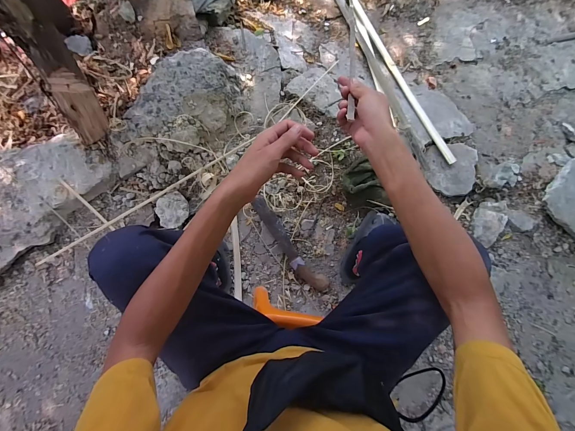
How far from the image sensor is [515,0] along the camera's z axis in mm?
1215

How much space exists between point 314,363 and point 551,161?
1.322 meters

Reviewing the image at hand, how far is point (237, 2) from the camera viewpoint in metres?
1.012

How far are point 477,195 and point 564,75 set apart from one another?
0.739m

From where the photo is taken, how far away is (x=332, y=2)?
111.7cm

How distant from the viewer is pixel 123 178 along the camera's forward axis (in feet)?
2.959

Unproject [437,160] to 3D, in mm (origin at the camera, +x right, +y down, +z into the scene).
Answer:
(565, -207, 1010)

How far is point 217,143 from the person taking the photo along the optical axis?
94.7 cm

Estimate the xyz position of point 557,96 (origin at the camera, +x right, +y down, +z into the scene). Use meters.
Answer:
(1.169, -0.516, 1.160)

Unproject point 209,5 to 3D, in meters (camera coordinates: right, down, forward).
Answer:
(-0.250, -0.675, 0.861)

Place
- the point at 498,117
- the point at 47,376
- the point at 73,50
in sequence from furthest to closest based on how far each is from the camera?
the point at 498,117, the point at 47,376, the point at 73,50

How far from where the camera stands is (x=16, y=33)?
1.793ft

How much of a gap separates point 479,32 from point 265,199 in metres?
1.204

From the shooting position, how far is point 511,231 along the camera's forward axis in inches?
40.46

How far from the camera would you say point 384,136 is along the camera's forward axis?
41.0cm

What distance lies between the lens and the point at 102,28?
0.846 meters

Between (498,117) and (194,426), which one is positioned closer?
(194,426)

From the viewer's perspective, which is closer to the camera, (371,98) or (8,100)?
(371,98)

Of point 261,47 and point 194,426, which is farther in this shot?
point 261,47

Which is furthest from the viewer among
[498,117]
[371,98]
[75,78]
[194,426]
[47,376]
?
[498,117]

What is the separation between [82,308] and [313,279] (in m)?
0.822

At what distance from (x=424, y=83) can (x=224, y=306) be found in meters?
1.132

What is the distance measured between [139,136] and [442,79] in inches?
46.71
